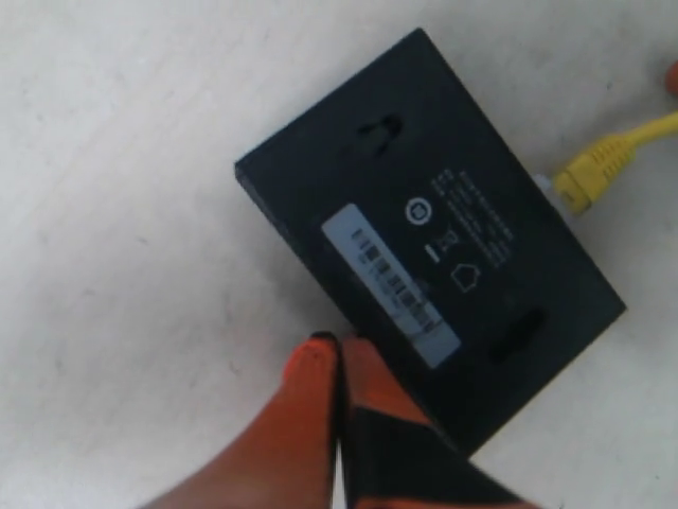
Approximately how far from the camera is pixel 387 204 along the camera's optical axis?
0.109m

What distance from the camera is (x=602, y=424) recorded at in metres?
0.144

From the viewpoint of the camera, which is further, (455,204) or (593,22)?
(593,22)

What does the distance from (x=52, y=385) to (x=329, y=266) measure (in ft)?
0.211

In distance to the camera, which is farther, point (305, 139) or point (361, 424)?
point (305, 139)

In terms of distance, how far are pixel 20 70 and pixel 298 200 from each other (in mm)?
68

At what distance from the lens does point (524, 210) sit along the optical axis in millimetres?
115

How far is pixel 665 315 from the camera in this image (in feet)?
0.501

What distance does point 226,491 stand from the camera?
60 millimetres

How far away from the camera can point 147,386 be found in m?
0.116

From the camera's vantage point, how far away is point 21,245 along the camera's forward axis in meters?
0.112

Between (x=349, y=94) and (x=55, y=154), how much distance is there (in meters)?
0.065

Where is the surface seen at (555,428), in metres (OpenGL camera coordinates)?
(0.058, -0.053, -0.140)

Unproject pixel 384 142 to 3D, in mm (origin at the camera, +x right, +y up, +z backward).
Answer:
(10, 19, -109)

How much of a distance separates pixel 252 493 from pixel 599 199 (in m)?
0.128

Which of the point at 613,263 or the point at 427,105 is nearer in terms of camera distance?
the point at 427,105

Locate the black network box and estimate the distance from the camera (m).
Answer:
(424, 212), 0.110 m

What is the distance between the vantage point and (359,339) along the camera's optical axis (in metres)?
0.111
